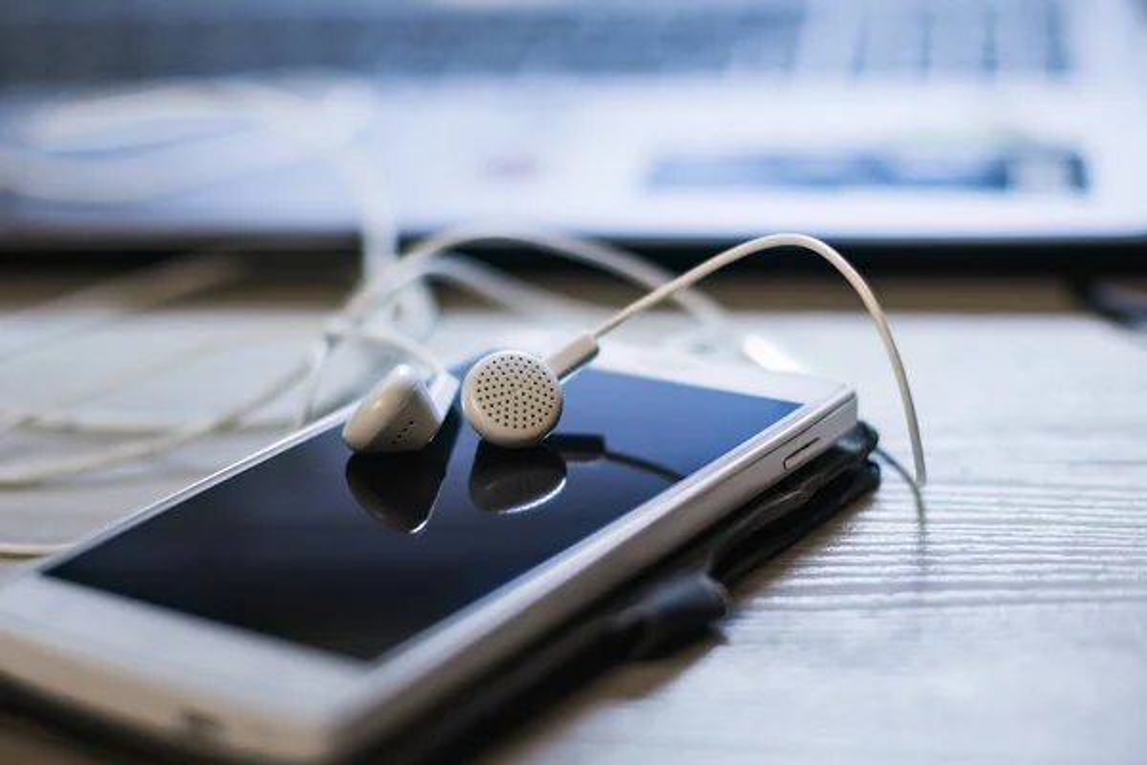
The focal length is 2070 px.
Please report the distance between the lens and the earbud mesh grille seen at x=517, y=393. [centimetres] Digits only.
32.9
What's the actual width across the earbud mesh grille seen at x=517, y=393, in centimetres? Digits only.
1.5
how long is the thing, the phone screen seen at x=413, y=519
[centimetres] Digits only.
11.2
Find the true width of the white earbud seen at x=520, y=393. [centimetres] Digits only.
1.5
